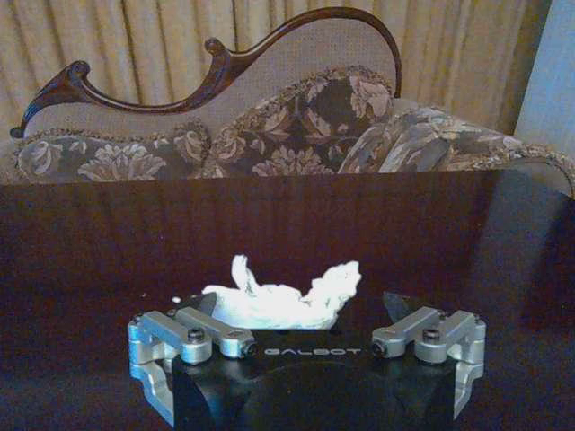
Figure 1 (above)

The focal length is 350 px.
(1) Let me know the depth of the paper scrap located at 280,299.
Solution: 0.22 m
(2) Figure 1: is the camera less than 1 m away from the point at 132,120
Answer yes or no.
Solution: no
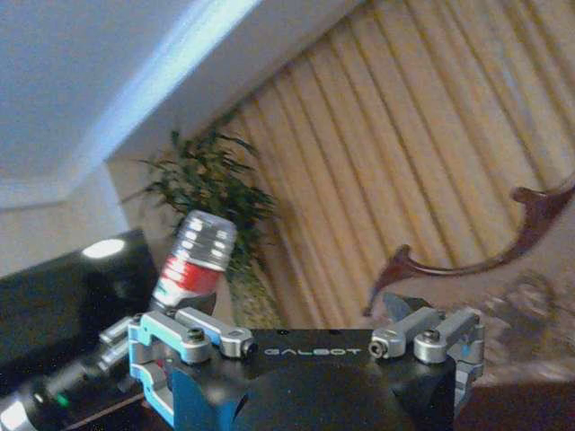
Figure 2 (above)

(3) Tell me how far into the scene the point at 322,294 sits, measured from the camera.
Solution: 2.68 m
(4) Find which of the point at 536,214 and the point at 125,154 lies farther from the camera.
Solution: the point at 125,154
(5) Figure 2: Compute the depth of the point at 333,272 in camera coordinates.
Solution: 2.60 m
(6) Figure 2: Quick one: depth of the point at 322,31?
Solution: 2.26 m
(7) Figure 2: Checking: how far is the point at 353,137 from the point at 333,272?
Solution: 0.98 m
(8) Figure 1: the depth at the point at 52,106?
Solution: 1.47 m
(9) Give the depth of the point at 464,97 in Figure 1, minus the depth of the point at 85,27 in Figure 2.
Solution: 0.41 m
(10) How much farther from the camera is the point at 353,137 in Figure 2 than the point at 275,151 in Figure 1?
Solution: 1.02 m
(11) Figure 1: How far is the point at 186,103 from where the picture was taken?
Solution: 1.52 m
